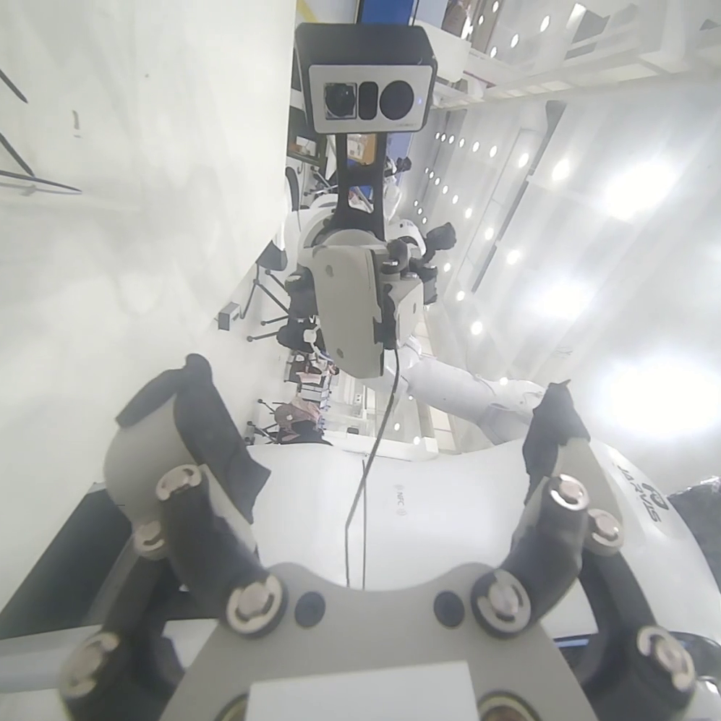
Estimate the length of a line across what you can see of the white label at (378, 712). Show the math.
Physical size ≈ 3.4 cm
Opposite edges: (246, 712), (476, 712)
Size in the image = 476 − 246 = 230 px
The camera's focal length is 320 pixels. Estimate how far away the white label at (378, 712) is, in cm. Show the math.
Distance = focal length × physical size / size in the image = 320 × 3.4 / 230 = 4.7 cm
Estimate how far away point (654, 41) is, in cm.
380.3
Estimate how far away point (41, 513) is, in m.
0.19
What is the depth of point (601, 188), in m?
4.48
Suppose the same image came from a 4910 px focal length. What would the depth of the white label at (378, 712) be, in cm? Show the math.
Distance = focal length × physical size / size in the image = 4910 × 3.4 / 230 = 72.6 cm
